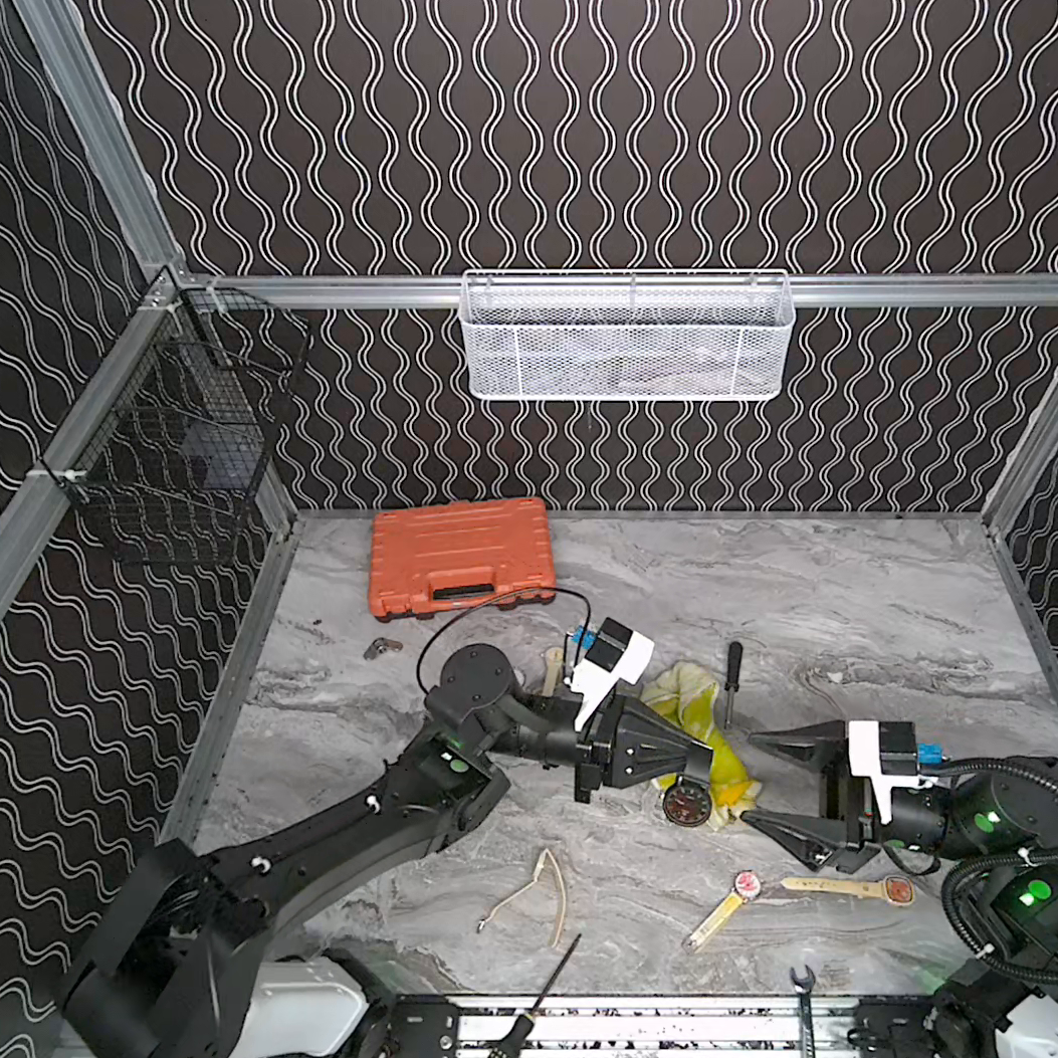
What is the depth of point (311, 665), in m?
1.050
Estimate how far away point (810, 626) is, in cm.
109.9
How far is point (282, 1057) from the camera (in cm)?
75.4
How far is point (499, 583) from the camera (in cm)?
107.8
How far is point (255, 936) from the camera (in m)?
0.424
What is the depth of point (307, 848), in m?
0.497
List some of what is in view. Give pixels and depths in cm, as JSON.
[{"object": "orange strap watch", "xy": [894, 891], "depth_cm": 84.6}, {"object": "yellow strap red dial watch", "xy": [747, 885], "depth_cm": 85.7}, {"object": "black wire basket", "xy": [170, 456], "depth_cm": 96.0}]
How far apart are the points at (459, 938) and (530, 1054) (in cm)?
13.9
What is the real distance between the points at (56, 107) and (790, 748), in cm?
96.7
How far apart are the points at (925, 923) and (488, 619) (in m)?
0.679
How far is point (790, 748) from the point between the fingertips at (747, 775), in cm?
5.6
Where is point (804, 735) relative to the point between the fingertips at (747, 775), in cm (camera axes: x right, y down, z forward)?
4.8, -3.2, 0.1
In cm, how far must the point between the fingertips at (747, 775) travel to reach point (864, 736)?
11.5
